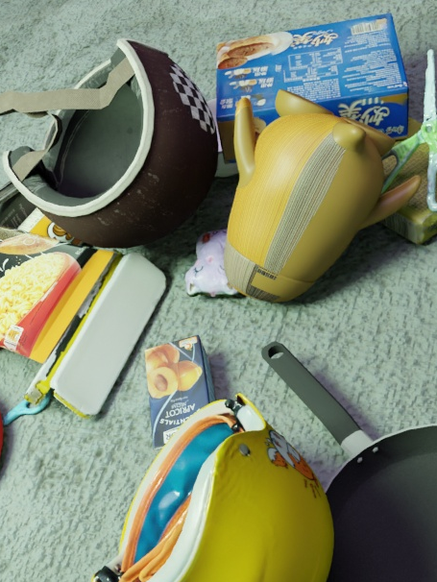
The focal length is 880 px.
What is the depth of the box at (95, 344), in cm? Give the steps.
Edges: (136, 252), (34, 405)
True size ≈ 20.6 cm
Size in the image = √((136 - 34)² + (405 - 252)²) = 184 px
Depth = focal length × true size / size in the image = 880 × 20.6 / 184 = 98.5 cm
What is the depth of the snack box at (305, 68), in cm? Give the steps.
Edges: (216, 107), (406, 75)
True size ≈ 22.2 cm
Size in the image = √((406 - 216)² + (107 - 75)²) = 193 px
Depth = focal length × true size / size in the image = 880 × 22.2 / 193 = 101.2 cm
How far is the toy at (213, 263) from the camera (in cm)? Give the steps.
Edges: (212, 231), (212, 297)
True size ≈ 7.4 cm
Size in the image = 297 - 231 = 66 px
Depth = focal length × true size / size in the image = 880 × 7.4 / 66 = 98.7 cm
